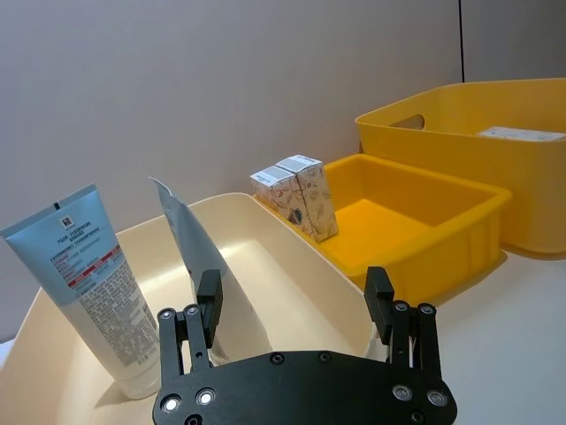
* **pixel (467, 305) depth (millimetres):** 294
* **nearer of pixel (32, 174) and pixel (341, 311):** pixel (341, 311)
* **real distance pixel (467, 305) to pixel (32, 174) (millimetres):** 473
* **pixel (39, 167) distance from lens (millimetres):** 396
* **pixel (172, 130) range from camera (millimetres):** 433
